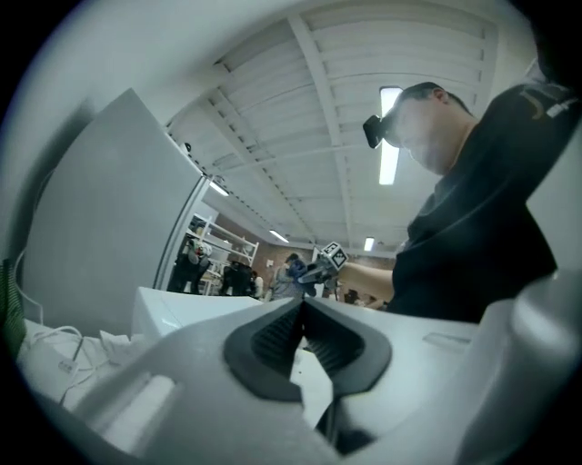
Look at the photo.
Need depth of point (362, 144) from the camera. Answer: About 1.267 meters.
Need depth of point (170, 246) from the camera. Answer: About 0.424 meters.
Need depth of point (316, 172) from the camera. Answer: About 2.155 meters.
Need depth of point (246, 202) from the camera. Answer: About 3.819 meters.
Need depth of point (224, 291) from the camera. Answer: About 2.264 meters.
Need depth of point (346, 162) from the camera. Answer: About 1.804 meters.
